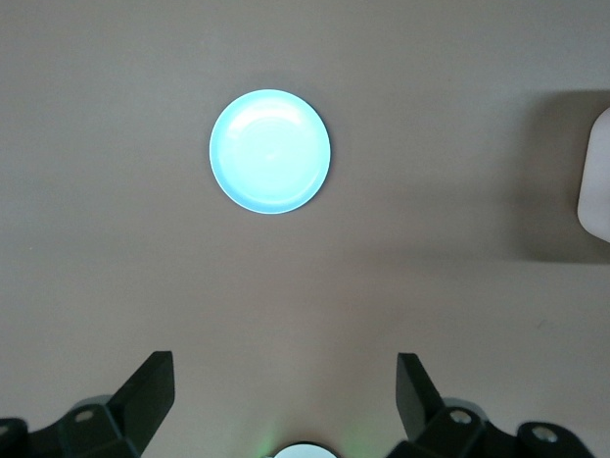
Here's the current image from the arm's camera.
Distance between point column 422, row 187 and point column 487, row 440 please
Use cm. 51.7 cm.
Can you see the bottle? No.
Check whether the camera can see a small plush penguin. No.
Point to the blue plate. column 271, row 152
